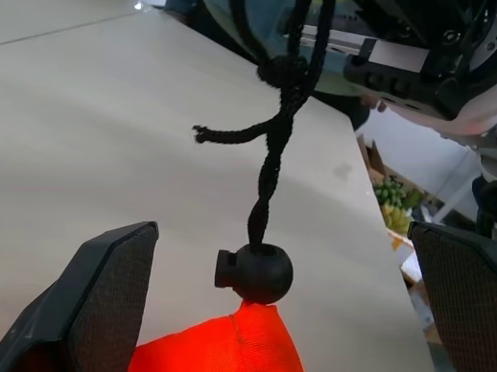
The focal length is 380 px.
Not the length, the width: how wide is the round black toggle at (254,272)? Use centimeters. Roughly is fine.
Measured across, the round black toggle at (254,272) comes to 2 cm.
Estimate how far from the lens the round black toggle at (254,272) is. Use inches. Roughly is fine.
Looking through the camera, the round black toggle at (254,272) is about 5 in away.
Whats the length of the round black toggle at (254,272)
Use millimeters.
From one end to the other, the round black toggle at (254,272) is roughly 26 mm.
